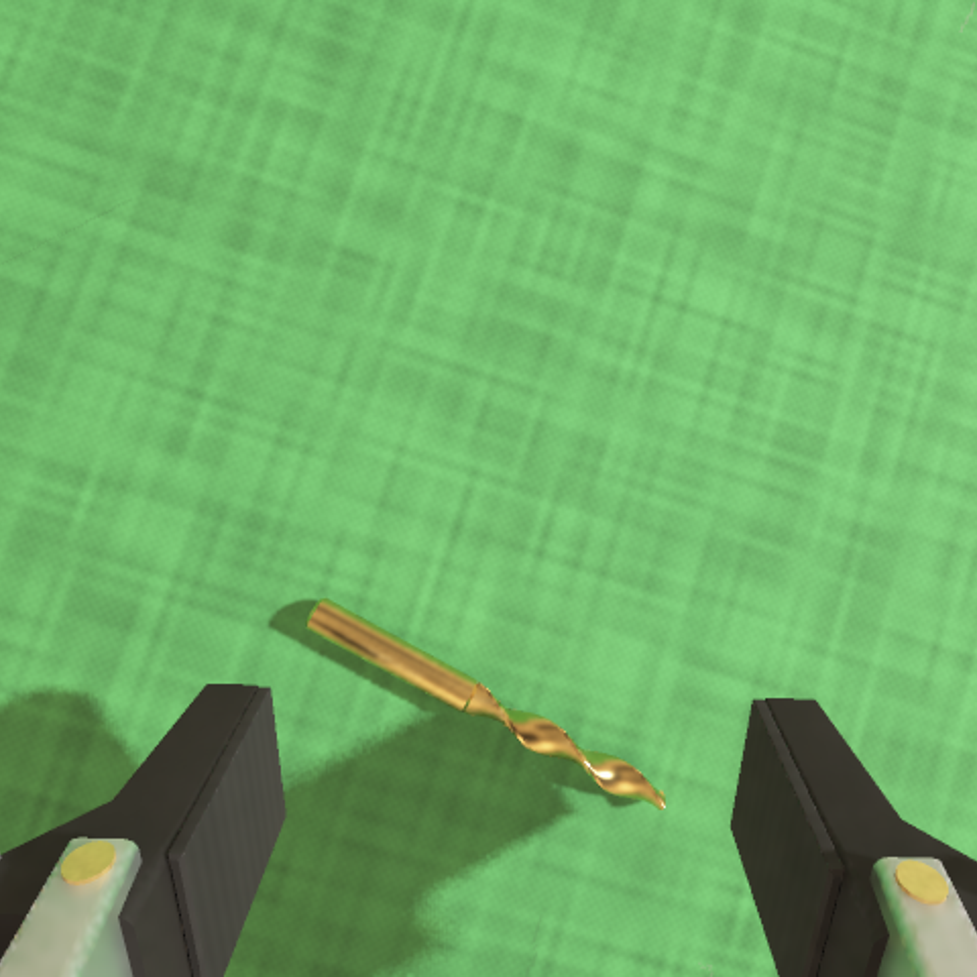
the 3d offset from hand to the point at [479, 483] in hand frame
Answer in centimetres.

Left 0.6 cm, then up 2.7 cm, then forward 3.9 cm.

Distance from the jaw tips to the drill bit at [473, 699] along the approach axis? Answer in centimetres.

1.9 cm.

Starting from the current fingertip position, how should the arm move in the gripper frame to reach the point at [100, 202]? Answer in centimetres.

Left 7.3 cm, then up 7.4 cm, then forward 5.5 cm.

